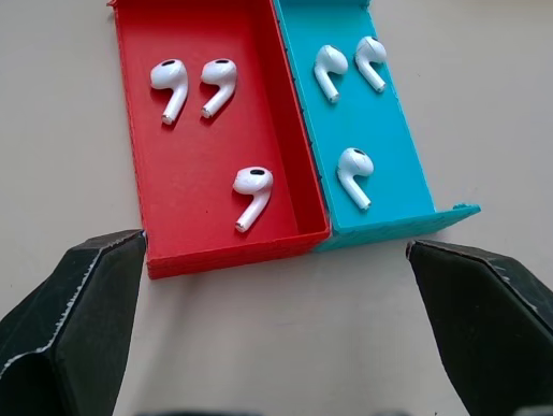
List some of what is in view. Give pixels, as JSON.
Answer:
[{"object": "tray", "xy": [208, 244]}]

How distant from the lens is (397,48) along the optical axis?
0.830ft

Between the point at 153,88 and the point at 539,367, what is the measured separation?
18.8 centimetres

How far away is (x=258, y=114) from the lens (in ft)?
0.693

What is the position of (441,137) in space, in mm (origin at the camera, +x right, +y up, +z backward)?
(90, 39, -237)

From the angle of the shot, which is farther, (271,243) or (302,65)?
(302,65)

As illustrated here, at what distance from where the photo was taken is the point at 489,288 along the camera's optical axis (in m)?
0.075

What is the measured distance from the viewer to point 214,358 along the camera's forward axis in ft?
0.554

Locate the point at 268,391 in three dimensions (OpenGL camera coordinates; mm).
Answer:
(-3, -74, -169)

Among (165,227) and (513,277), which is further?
(165,227)

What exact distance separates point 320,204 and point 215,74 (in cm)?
8.4

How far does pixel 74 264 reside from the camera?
0.228ft

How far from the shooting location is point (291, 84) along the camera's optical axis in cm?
18.8

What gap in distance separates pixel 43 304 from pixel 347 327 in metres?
0.146

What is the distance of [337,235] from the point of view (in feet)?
0.566

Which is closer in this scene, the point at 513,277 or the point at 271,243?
the point at 513,277

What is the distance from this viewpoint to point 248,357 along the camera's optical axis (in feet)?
0.564

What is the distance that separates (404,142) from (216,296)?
0.127 m
